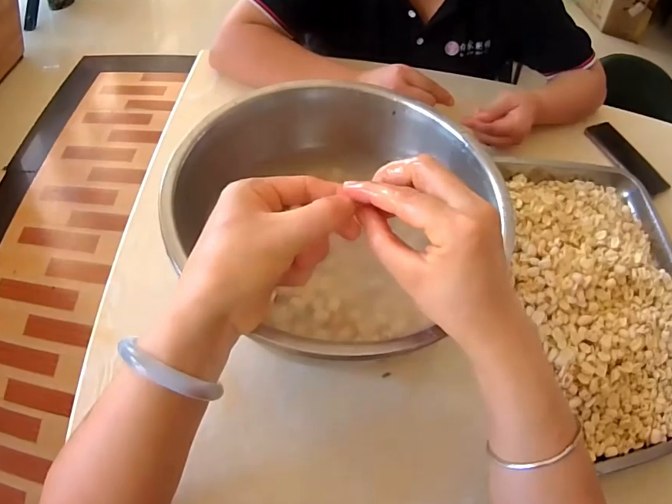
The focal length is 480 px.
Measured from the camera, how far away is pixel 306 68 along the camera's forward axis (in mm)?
581

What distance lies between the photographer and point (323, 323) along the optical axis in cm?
39.7

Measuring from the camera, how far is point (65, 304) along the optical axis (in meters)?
1.166

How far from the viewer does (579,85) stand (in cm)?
62.6

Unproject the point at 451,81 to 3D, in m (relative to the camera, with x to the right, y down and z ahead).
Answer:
(0.168, -0.246, 0.644)

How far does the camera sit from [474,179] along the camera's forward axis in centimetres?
43.1

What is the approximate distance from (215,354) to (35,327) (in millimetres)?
1121

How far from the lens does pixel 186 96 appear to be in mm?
623

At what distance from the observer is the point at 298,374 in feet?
1.349

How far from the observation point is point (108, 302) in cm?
42.8

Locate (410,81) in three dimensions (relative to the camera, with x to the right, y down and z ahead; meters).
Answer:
(0.091, -0.206, 0.543)

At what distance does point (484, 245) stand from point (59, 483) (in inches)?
12.07

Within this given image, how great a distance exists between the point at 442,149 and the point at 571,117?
0.349 m

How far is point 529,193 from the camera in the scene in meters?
0.521

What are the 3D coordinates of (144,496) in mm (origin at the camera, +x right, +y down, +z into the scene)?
(-122, 159, 258)
